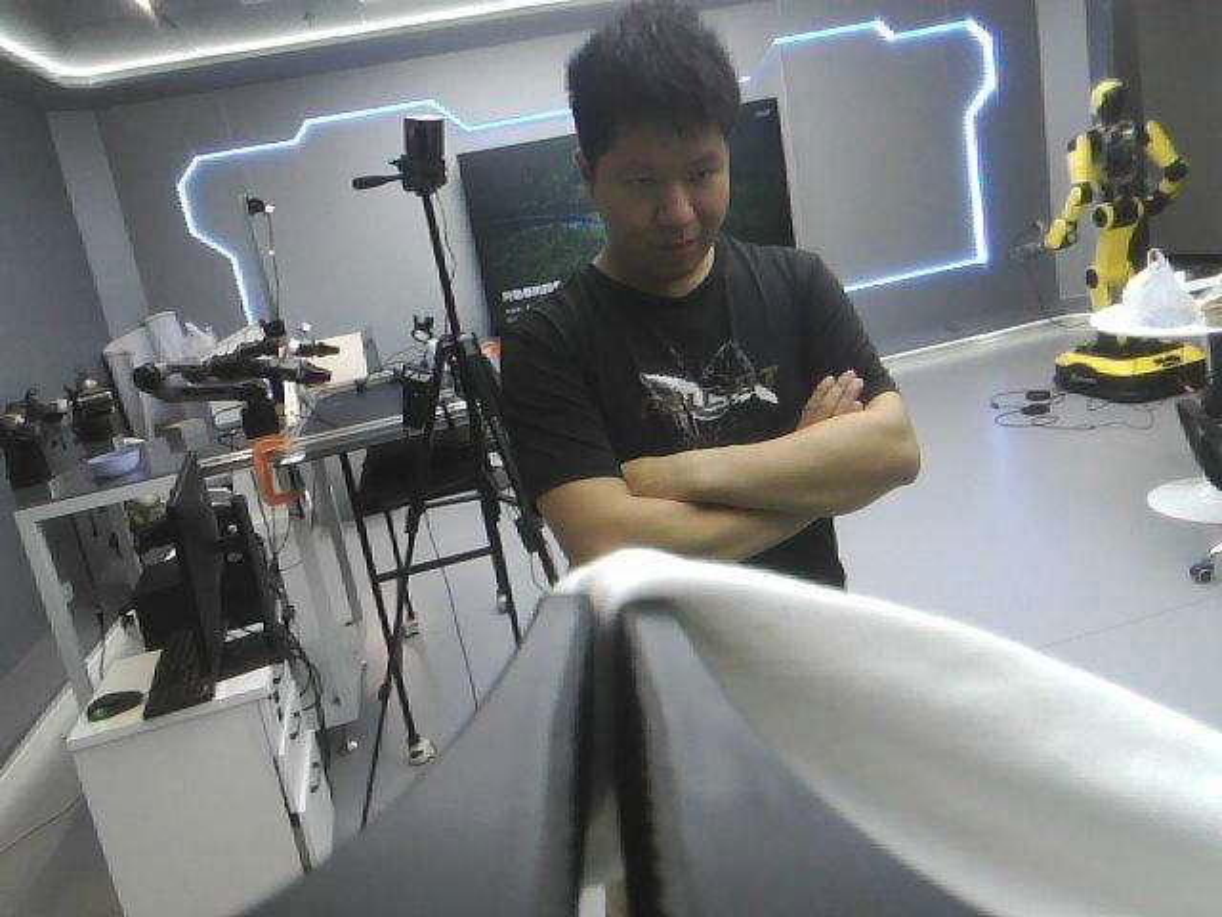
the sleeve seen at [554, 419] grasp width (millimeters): 90
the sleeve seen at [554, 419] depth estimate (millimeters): 918
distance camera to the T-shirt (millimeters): 941
